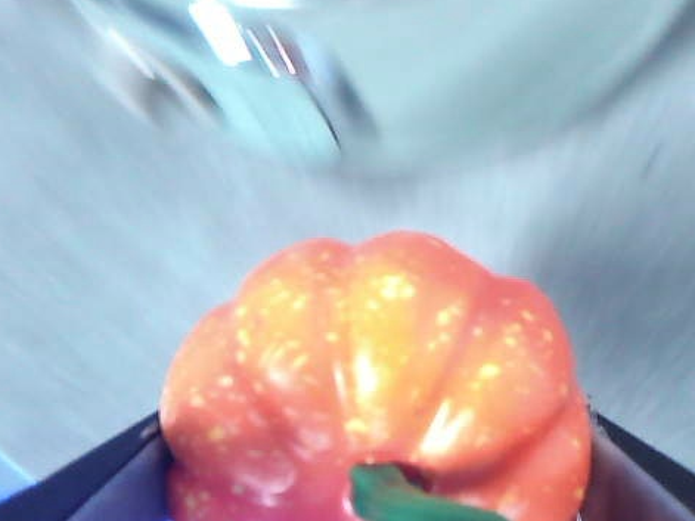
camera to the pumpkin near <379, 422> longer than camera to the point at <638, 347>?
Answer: No.
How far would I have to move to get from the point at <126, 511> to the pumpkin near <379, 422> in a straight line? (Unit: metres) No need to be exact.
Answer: ~0.04 metres.
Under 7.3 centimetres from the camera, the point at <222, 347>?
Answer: No.
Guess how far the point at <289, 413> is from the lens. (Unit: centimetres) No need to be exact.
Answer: ~10 centimetres.
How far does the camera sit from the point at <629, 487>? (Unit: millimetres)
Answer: ~104 millimetres.
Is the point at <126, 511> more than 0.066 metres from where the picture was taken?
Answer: Yes.
